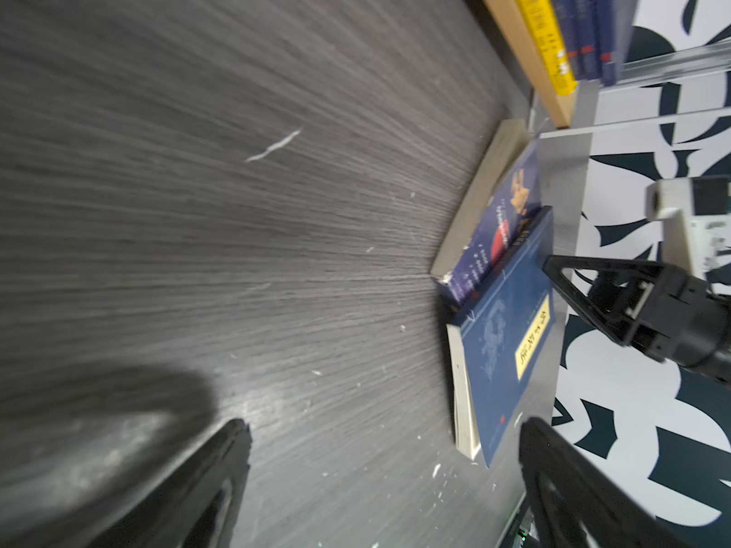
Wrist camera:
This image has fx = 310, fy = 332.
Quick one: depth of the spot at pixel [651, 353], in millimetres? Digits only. 229
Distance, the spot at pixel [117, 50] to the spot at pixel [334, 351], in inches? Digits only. 4.5
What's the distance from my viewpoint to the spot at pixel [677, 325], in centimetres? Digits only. 21.8
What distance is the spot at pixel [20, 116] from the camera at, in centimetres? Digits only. 6.5
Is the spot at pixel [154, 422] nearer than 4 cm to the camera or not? Nope.
